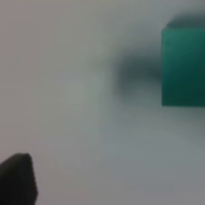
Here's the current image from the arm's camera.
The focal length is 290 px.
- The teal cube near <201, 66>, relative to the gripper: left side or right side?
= right
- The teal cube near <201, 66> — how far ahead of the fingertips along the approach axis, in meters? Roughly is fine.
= 0.05
